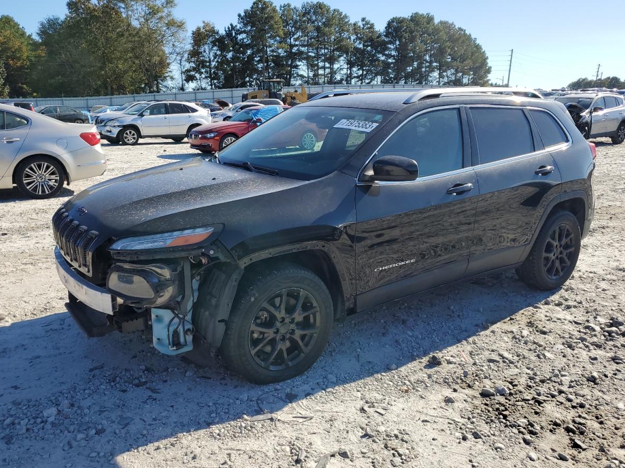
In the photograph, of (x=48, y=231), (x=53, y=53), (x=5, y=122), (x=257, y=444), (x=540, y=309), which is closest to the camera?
(x=257, y=444)

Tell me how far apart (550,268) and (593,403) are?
1945 millimetres

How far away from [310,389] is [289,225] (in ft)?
3.62

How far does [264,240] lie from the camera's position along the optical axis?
3113mm

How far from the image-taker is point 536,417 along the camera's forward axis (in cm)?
315

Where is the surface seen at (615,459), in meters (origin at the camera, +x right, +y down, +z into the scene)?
(1.64, 1.23, 2.77)

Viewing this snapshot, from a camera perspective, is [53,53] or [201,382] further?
[53,53]

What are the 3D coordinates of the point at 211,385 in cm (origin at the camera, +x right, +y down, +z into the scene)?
(-67, 101, 344)

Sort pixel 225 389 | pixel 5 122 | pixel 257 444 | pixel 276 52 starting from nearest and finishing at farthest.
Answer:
pixel 257 444
pixel 225 389
pixel 5 122
pixel 276 52

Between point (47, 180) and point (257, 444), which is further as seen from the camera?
point (47, 180)

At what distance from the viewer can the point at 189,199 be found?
10.6 ft

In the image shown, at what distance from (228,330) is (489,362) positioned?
198 centimetres

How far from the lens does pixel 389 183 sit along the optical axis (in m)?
3.66

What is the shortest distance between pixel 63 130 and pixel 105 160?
84 centimetres

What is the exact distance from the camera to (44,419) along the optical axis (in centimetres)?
303

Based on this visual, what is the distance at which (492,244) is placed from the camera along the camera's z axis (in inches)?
172

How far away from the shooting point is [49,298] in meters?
4.81

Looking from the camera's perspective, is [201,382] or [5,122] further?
[5,122]

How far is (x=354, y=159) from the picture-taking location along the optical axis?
3606 mm

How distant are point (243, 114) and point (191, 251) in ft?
50.0

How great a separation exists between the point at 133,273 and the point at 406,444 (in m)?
1.80

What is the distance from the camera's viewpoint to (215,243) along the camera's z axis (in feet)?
9.86

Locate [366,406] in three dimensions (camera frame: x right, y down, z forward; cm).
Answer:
(34, 108, 323)
